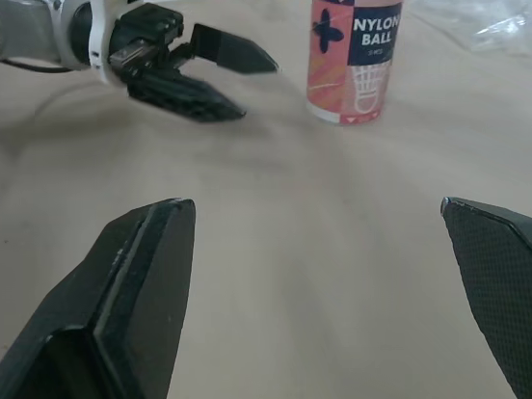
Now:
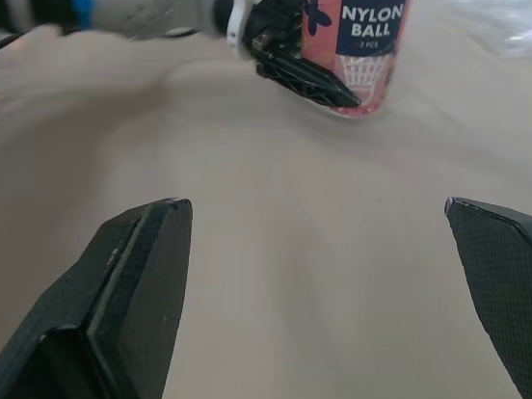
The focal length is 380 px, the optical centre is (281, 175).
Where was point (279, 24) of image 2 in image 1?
moved
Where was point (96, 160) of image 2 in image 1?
[58, 178]
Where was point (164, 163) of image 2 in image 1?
[127, 177]
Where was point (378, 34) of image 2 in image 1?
moved
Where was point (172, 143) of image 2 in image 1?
[137, 156]
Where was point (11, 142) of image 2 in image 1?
out of view
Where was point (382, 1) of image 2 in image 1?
moved
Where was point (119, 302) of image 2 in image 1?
on the gripper
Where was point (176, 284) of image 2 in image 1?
on the gripper
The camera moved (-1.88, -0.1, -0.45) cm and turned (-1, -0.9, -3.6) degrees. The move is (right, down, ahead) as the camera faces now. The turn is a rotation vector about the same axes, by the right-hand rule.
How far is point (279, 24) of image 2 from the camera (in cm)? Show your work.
In image 1: it moved, so can't triangulate
Depth by eye ≈ 28.1 cm
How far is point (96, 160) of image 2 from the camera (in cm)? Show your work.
In image 1: (58, 178)
Lens distortion: small
Corrected for the turn = (58, 178) rotated by (1, 0.9, 3.6) degrees = (66, 158)
Parallax in x = 66 − 96 = -30 px
Pixels from centre = 66 − 281 = -215 px
Depth = (focal length × move right − pixels from centre × move ahead) ÷ parallax = (380 × (-1.88) − (-215) × (-0.45)) ÷ (-30) = (-714.4 − 96.75) ÷ (-30) = -811.15 ÷ (-30) = 27.0 cm
